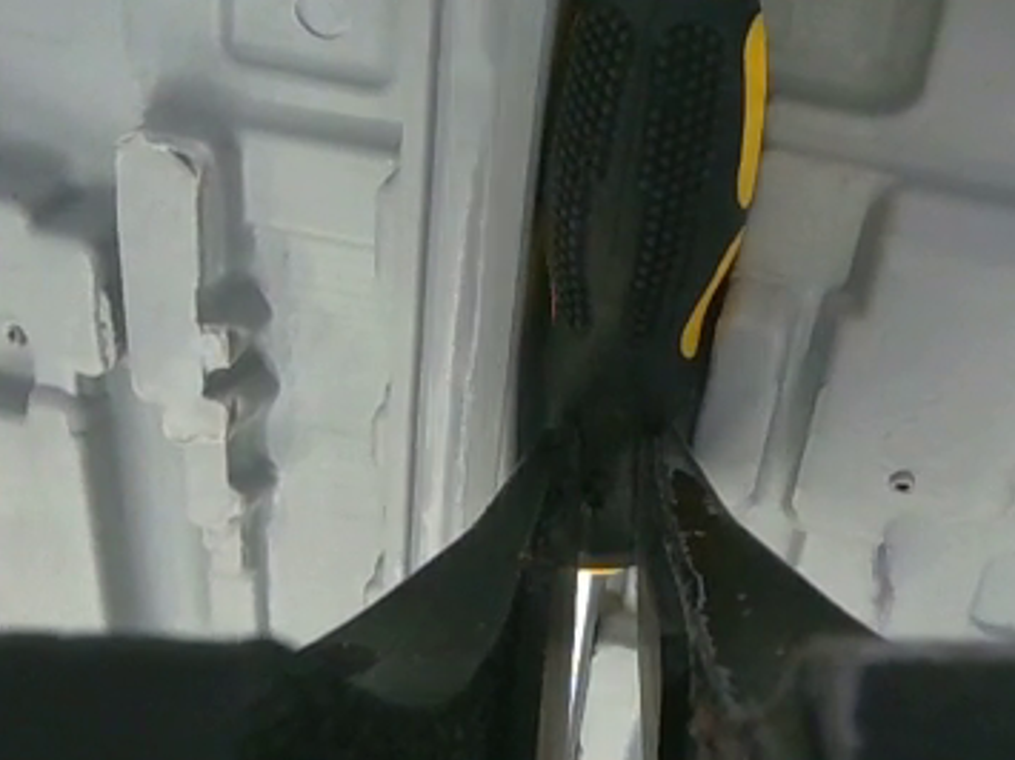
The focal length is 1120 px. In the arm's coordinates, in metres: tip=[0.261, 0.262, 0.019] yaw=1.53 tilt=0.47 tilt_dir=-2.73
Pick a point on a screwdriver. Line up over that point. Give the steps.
Screwdriver: pixel (650, 155)
Where the gripper would land: (609, 449)
Error right in the picture ≈ 0.006 m
Error up in the picture ≈ 0.042 m
Picture right, in the arm's axes = (cos(yaw), sin(yaw)) = (cos(1.53), sin(1.53)) = (0.041, 0.999)
Picture up, in the arm's axes = (-sin(yaw), cos(yaw)) = (-0.999, 0.041)
Move = error right × picture right + error up × picture up = 0.006 × (0.041, 0.999) + 0.042 × (-0.999, 0.041) = (-0.042, 0.008) m
Target = tip + move = (0.261, 0.262) + (-0.042, 0.008) = (0.219, 0.270) m
Length of the move = √((-0.042)² + 0.008²) = 0.043 m
Lined up before the move (within 0.02 m)? 0.043 ≥ 0.02, so no
